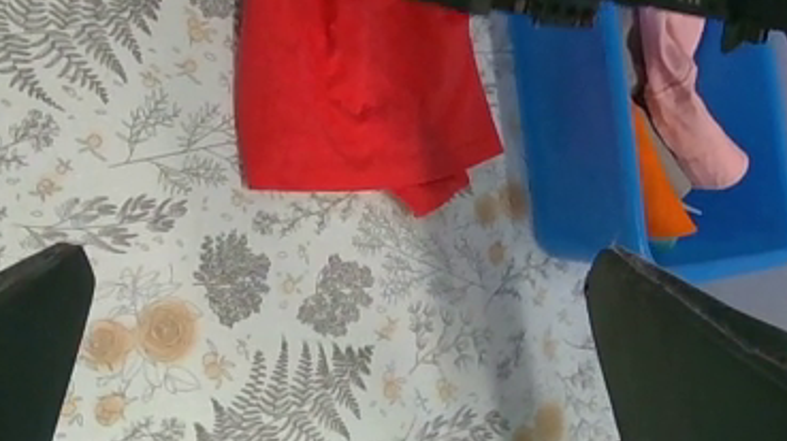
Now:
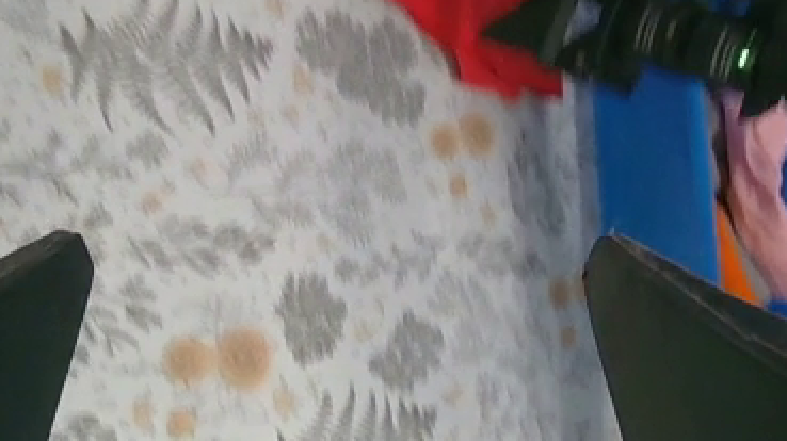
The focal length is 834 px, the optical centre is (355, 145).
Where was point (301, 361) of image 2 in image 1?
[228, 321]
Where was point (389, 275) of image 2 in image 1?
[310, 220]
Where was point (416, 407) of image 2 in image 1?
[351, 348]
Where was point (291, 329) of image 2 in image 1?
[213, 291]
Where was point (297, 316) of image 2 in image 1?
[218, 277]
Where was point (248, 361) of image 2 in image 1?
[172, 332]
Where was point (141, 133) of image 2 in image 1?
[25, 111]
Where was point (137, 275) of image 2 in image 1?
hidden
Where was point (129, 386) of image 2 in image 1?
hidden
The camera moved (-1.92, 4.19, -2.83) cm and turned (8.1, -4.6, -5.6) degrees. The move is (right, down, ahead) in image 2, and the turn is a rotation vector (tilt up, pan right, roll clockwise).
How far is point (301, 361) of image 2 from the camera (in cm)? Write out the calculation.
In image 1: (228, 321)
Lens distortion: small
With the camera's turn undone = (228, 321) rotated by (-8.1, 4.6, 5.6) degrees = (269, 436)
Shift in y = 436 - 361 = 75 px
Pixels from centre = 436 - 145 = 291 px
Depth = (focal length · move down - pixels from centre · move ahead) / shift = (834 · 4.19 - 291 · (-2.83)) / 75 = (3494.46 - (-823.53)) / 75 = 4317.99 / 75 = 57.6 cm
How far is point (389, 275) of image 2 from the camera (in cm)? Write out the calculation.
In image 1: (310, 220)
Lens distortion: small
With the camera's turn undone = (310, 220) rotated by (-8.1, 4.6, 5.6) degrees = (364, 339)
Shift in y = 339 - 275 = 64 px
Pixels from centre = 339 - 145 = 194 px
Depth = (focal length · move down - pixels from centre · move ahead) / shift = (834 · 4.19 - 194 · (-2.83)) / 64 = (3494.46 - (-549.02)) / 64 = 4043.48 / 64 = 63.2 cm
